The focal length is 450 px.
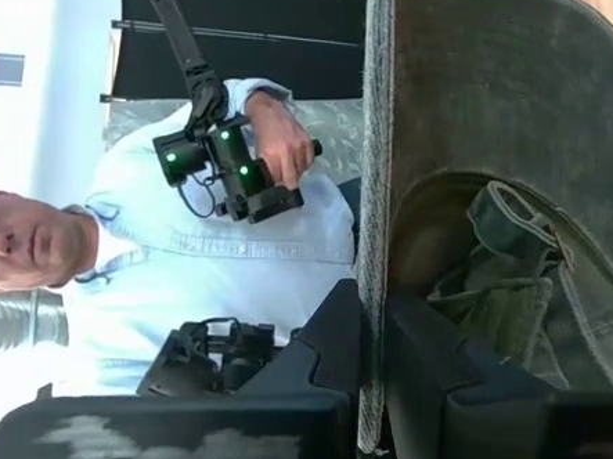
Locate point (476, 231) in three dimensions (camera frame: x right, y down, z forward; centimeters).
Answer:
(6.7, 0.1, 17.3)

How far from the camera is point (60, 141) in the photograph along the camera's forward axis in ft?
9.627

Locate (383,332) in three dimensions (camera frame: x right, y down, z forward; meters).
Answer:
(0.016, 0.021, 0.090)

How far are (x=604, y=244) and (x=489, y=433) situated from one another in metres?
0.157

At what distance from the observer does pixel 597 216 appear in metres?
0.167

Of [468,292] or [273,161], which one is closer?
[468,292]

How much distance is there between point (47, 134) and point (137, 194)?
2.744m

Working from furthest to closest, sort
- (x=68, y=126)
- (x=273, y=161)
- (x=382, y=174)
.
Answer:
(x=68, y=126), (x=273, y=161), (x=382, y=174)

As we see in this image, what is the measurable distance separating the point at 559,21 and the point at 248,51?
101.98 inches

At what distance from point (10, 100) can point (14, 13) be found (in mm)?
576

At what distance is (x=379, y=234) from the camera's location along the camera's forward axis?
8.8 centimetres

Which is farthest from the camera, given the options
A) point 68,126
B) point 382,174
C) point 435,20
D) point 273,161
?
point 68,126

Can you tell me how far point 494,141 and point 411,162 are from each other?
3.6 cm

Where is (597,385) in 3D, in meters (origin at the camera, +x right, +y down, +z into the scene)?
(0.116, 0.062, 0.172)

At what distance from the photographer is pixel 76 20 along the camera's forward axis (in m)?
3.005

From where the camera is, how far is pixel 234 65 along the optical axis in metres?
2.524

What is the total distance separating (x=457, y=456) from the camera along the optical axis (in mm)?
55

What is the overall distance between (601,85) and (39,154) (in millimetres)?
3314

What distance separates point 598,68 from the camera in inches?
6.10

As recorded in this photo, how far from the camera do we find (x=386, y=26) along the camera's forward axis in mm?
83

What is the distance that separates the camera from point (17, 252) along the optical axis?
21.57 inches

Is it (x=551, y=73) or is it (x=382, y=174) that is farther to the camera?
(x=551, y=73)

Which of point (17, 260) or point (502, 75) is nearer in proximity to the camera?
point (502, 75)
